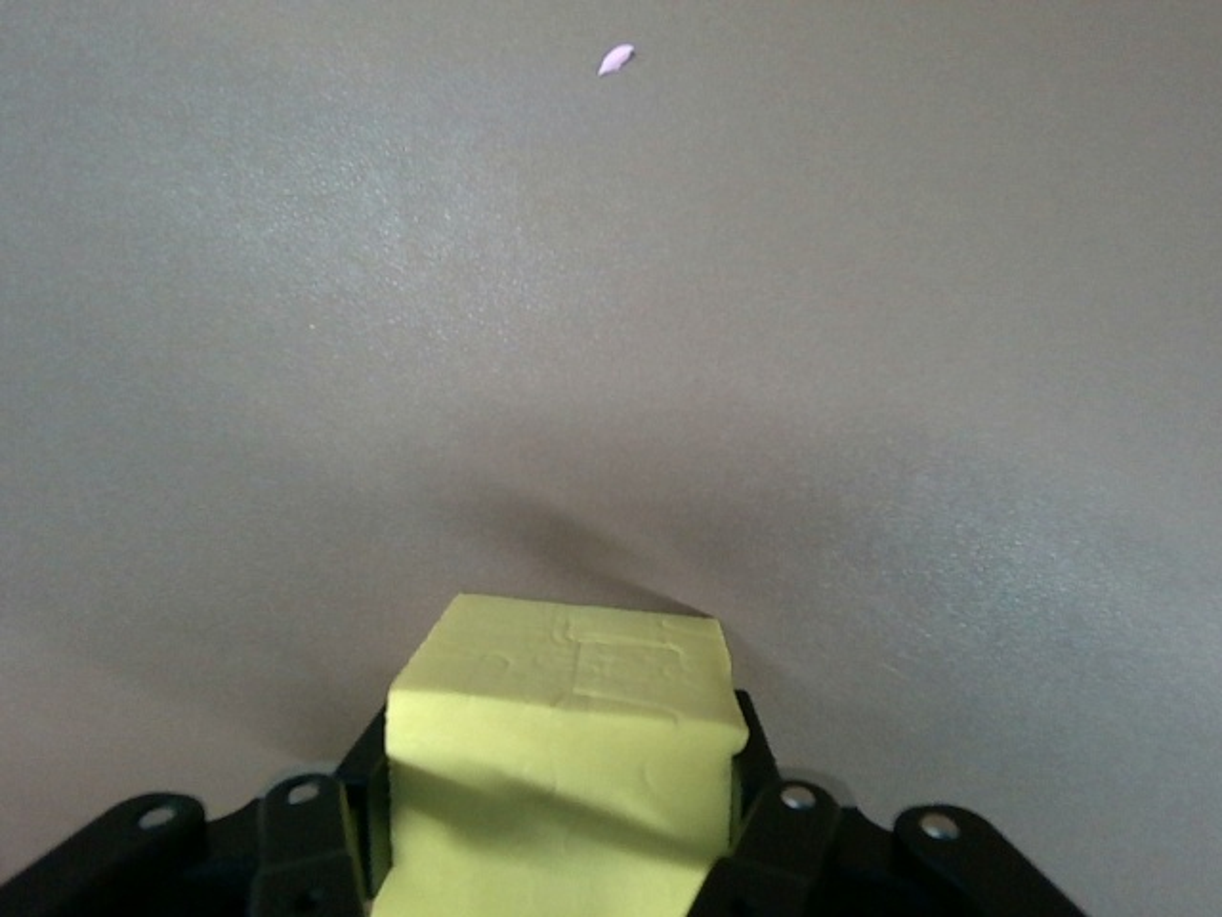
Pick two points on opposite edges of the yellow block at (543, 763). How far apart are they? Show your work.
Real size ~ 5.8 cm
Edge pixels: (388, 753), (729, 777)
Size in the image = sqrt((729 - 388)**2 + (777 - 753)**2) = 342 px
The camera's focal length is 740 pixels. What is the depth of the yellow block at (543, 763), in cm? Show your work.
Depth = focal length * real size / size in the image = 740 * 5.8 / 342 = 12.5 cm
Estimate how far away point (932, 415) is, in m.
0.179
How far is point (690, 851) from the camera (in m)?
0.125
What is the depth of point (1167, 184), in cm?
17.3
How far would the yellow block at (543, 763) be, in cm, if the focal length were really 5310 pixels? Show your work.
Depth = focal length * real size / size in the image = 5310 * 5.8 / 342 = 90.1 cm
